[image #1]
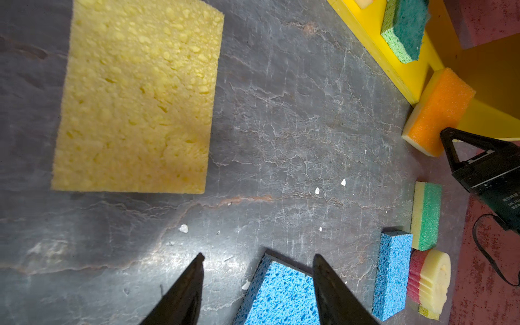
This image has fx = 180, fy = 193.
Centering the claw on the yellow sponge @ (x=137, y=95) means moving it 7 cm left and 7 cm up.
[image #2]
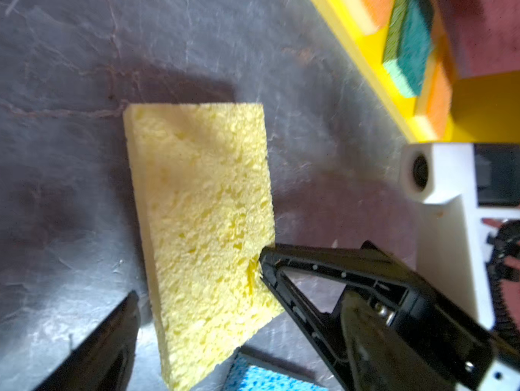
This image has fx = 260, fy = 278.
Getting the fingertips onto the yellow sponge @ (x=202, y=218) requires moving 2 cm left, 1 cm up and 4 cm forward.
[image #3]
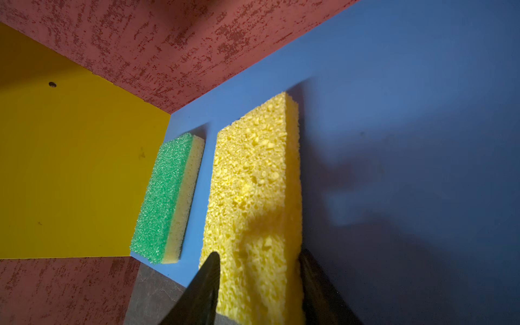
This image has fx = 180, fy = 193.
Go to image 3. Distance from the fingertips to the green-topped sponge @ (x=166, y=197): 12 cm.
